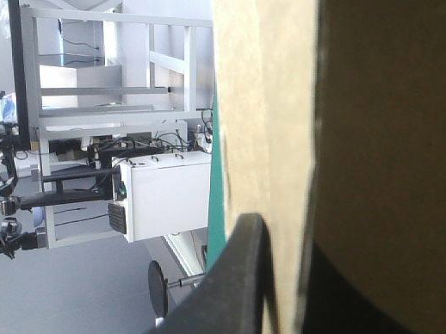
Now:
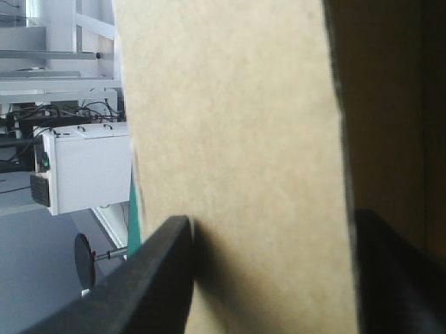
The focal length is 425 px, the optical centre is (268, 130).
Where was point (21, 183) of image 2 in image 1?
[100, 211]
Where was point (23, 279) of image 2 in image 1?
[101, 305]
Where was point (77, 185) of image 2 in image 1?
[150, 213]
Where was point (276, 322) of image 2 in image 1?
out of view
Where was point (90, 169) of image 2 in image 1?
[163, 197]
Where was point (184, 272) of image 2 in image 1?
on the gripper
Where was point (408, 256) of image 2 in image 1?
on the gripper
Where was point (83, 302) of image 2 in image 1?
on the gripper
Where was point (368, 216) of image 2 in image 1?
on the gripper
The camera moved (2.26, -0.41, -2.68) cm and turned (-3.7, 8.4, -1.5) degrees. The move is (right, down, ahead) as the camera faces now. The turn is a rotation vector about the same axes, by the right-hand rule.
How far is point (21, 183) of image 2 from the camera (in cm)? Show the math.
In image 1: (100, 211)
Lens distortion: small
With the camera's turn undone = (100, 211) rotated by (3.7, -8.4, 1.5) degrees = (23, 182)
Disparity in x = 23 - 21 = 2 px, too small to triangulate
Estimated depth ≈ 289.5 cm
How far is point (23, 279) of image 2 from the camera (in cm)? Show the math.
In image 1: (101, 305)
Lens distortion: small
With the camera's turn undone = (101, 305) rotated by (3.7, -8.4, 1.5) degrees = (25, 280)
Disparity in x = 25 - 23 = 2 px, too small to triangulate
Estimated depth ≈ 293.6 cm
